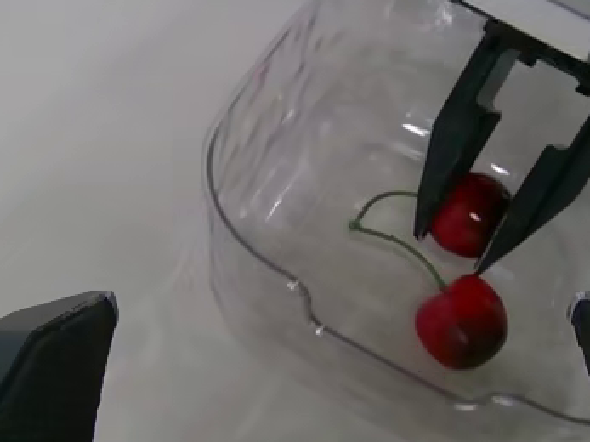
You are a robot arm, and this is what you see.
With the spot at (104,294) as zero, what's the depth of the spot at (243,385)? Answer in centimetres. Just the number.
13.0
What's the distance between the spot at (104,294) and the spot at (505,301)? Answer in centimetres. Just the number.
19.6
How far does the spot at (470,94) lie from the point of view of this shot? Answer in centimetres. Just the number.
22.5
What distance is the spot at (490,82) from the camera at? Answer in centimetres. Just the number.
22.5
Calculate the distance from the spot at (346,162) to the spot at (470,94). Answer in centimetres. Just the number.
7.4
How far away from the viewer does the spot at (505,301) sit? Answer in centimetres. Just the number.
25.7
